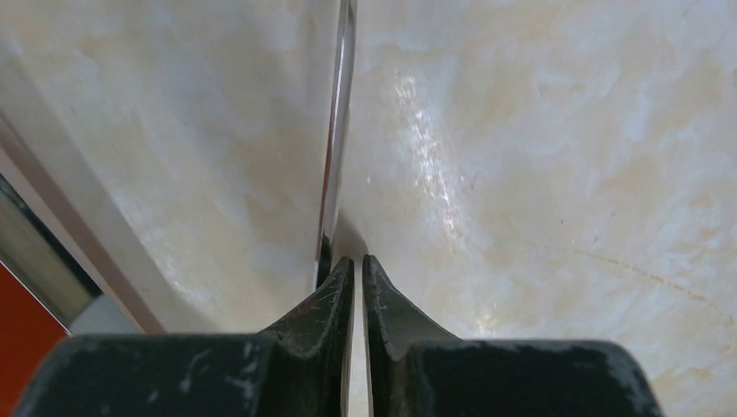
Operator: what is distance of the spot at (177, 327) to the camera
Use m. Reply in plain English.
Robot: The spot at (177, 327) is at a depth of 0.153 m.
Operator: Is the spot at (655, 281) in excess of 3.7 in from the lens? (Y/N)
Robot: Y.
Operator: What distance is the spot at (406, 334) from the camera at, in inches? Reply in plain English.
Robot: In camera coordinates, the spot at (406, 334) has a depth of 3.0 in.
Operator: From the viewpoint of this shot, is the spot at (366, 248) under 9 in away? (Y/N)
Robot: Y.
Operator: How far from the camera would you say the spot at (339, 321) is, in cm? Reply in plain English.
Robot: The camera sees the spot at (339, 321) at a depth of 8.3 cm.
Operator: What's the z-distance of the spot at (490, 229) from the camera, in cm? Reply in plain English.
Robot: The range from the camera to the spot at (490, 229) is 15.7 cm.
